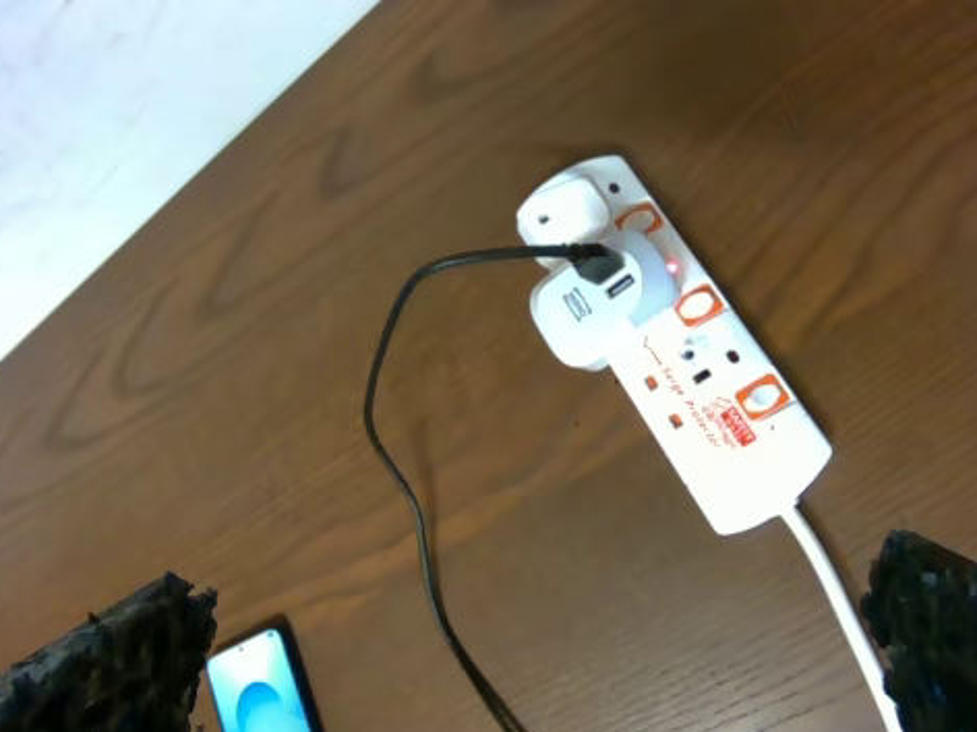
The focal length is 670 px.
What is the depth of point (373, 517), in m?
0.42
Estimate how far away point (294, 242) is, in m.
0.48
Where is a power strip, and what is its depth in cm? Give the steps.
Position in the image: (632, 311)
Edges: (687, 489), (800, 405)
Size in pixels = √((800 − 687)² + (489 − 405)²) = 141 px
Real size ≈ 6.6 cm
Depth = focal length × real size ÷ size in pixels = 670 × 6.6 ÷ 141 = 31.4 cm
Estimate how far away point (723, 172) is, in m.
0.36
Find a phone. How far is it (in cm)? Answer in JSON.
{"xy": [255, 668], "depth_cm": 43.7}
